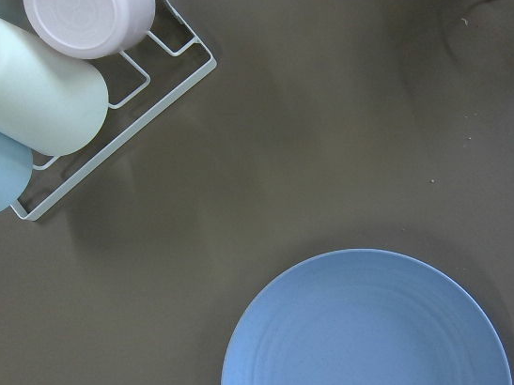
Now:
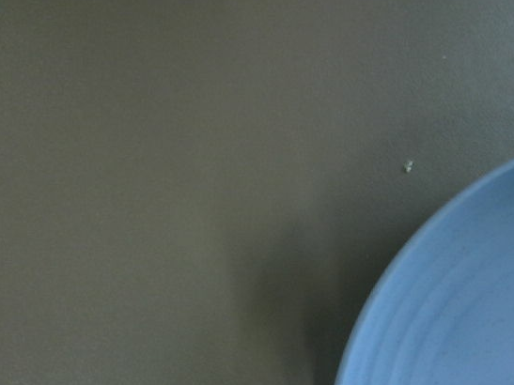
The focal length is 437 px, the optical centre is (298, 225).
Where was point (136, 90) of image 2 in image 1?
[180, 305]
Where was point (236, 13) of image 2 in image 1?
[215, 270]
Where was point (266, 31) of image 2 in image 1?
[227, 275]
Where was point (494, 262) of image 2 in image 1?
[335, 365]
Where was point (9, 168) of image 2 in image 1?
[138, 339]
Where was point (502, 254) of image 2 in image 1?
[338, 361]
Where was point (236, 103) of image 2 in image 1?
[217, 305]
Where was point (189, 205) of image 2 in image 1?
[202, 348]
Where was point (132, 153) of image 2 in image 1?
[180, 329]
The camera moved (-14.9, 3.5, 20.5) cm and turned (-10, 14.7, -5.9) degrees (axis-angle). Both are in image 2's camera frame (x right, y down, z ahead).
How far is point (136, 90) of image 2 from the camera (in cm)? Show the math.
Same point in image 1: (180, 305)
Lens distortion: small
Without the rotation = (180, 305) rotated by (10, -14.7, 5.9) degrees = (46, 212)
Parallax in y = 212 - 90 = 122 px
Pixels from centre = 212 - 225 = -13 px
Depth = (focal length · move down - pixels from centre · move ahead) / parallax = (437 · 3.5 - (-13) · 20.5) / 122 = (1529.5 - (-266.5)) / 122 = 1796 / 122 = 14.7 cm
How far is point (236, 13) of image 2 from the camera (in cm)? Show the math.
Same point in image 1: (215, 270)
Lens distortion: small
Without the rotation = (215, 270) rotated by (10, -14.7, 5.9) degrees = (89, 178)
Parallax in y = 178 - 13 = 165 px
Pixels from centre = 178 - 225 = -47 px
Depth = (focal length · move down - pixels from centre · move ahead) / parallax = (437 · 3.5 - (-47) · 20.5) / 165 = (1529.5 - (-963.5)) / 165 = 2493 / 165 = 15.1 cm
